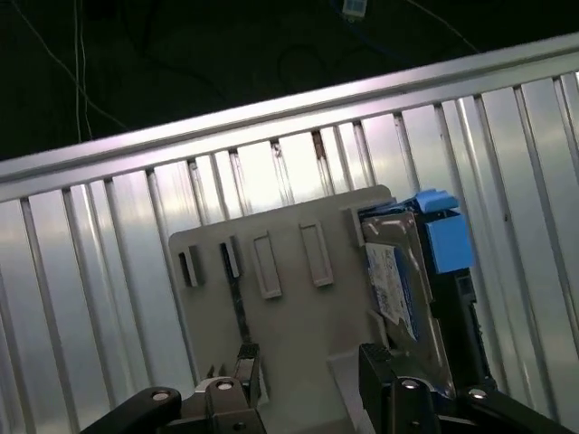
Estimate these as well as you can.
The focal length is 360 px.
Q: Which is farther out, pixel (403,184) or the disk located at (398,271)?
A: Pixel (403,184) lies farther out.
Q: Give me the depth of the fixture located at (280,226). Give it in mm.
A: Its depth is about 326 mm.
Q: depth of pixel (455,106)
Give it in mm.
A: Depth: 340 mm.
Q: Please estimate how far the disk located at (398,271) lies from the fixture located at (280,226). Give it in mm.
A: Approximately 130 mm.
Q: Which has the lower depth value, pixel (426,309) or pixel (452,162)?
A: The nearer one is pixel (426,309).
